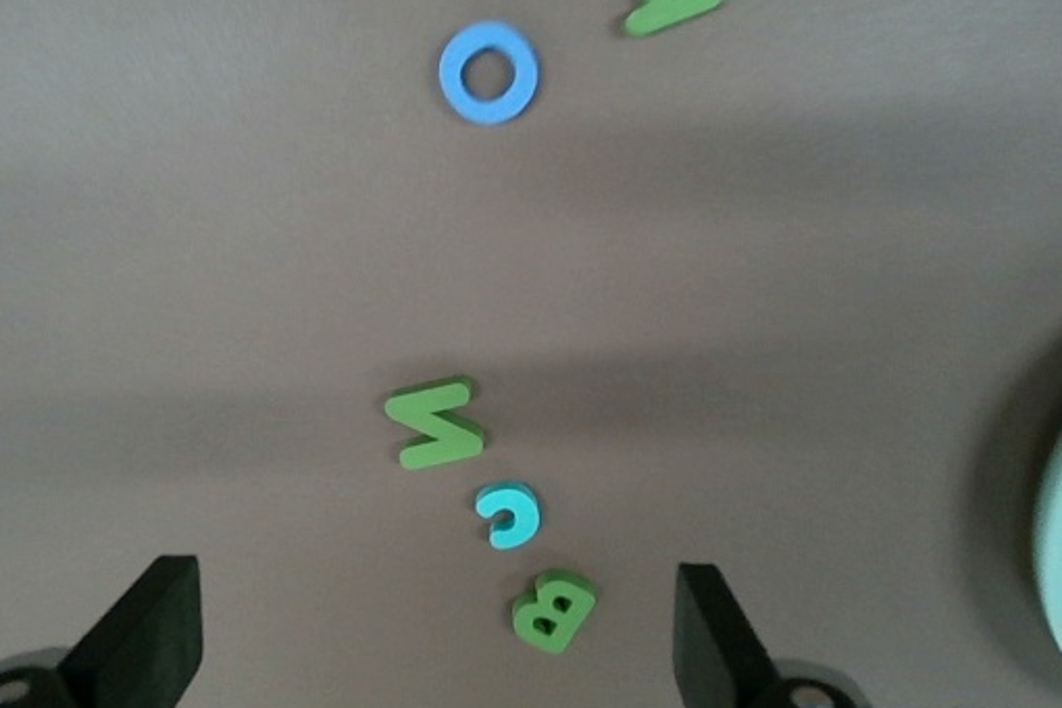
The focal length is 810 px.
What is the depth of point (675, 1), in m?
0.274
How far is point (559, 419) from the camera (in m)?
0.315
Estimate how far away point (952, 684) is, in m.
0.344
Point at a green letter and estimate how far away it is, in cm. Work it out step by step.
Location: (550, 615)
Edge pixels: (531, 593), (580, 628)
Size in the image = √((580 - 531)² + (628 - 593)²) = 60 px
Physical size ≈ 2.5 cm
Distance from the camera = focal length × physical size / size in the image = 810 × 2.5 / 60 = 33.8 cm
